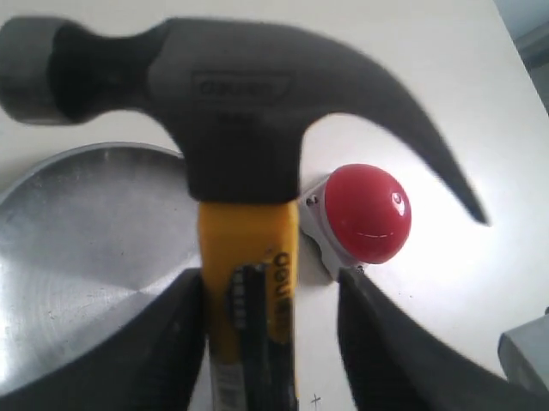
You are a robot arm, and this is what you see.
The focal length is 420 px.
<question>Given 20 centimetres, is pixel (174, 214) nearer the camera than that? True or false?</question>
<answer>False.</answer>
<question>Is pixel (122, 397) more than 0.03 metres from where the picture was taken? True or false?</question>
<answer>True.</answer>
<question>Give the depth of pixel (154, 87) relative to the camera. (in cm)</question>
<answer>8.4 centimetres or so.</answer>
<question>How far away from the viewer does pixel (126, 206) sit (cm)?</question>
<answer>Approximately 30.5 centimetres.</answer>
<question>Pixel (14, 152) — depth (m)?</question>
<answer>Close to 0.277 metres.</answer>
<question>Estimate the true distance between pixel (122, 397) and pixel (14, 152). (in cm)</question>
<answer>Around 26.9 centimetres.</answer>
